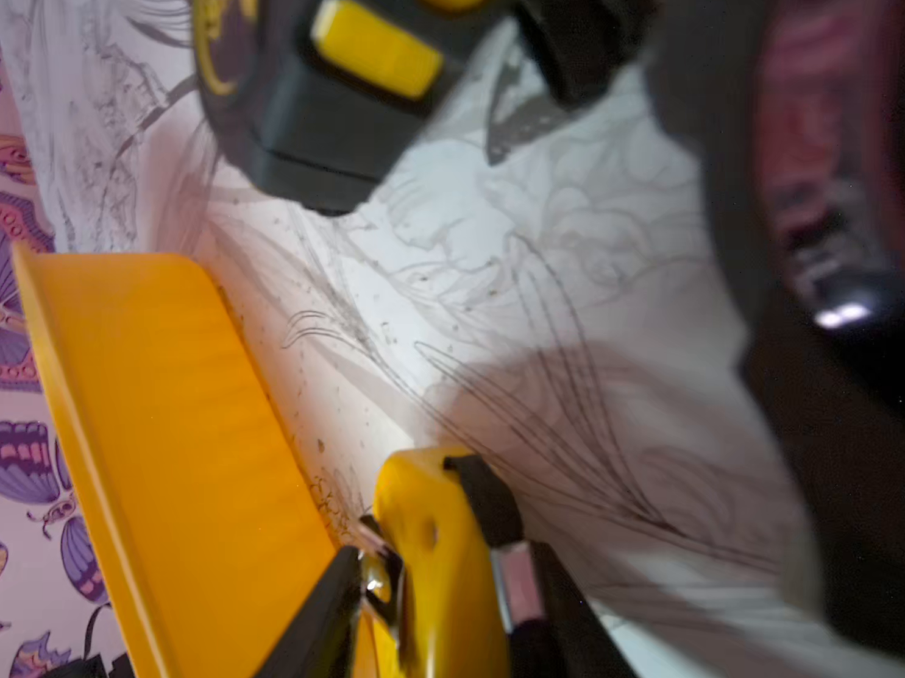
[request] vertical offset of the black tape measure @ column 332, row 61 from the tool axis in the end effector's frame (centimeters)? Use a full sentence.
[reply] Viewed through the wrist-mounted camera, the black tape measure @ column 332, row 61 is displaced vertically from the gripper's boresight by 9.5 cm up.
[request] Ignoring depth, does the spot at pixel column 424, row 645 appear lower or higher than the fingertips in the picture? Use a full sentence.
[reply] In the picture, the spot at pixel column 424, row 645 appears lower than the fingertips.
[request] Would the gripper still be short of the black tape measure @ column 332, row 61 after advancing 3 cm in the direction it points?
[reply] no
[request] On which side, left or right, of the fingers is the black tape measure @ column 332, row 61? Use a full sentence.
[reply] Compared with the jaws, the black tape measure @ column 332, row 61 is off to the left.
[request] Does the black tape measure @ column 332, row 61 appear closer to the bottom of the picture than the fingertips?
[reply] No.
